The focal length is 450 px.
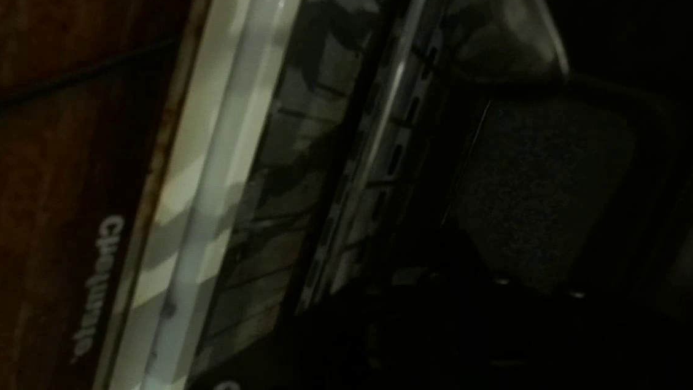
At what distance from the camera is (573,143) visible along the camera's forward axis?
0.277 metres

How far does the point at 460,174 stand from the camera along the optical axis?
0.304 meters

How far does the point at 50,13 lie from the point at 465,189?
255mm

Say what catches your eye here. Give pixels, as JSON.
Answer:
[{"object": "wire rack", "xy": [383, 123]}]

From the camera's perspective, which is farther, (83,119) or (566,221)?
(566,221)

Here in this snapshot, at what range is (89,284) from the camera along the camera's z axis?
137mm

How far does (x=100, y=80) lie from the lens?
115 millimetres

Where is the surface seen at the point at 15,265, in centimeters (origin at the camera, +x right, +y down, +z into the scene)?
(-8.3, 1.8, 11.4)

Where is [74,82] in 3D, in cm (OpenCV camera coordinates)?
(-6.5, -2.7, 10.9)

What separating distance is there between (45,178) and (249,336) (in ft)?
0.333

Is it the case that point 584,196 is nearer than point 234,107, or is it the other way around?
point 234,107

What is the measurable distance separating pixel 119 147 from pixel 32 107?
26 mm

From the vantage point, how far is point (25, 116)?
0.338 ft

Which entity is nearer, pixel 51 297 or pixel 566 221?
pixel 51 297

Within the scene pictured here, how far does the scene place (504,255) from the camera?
0.302 meters

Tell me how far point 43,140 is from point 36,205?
17 millimetres

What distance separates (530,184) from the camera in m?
0.291

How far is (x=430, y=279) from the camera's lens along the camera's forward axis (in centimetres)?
12.3
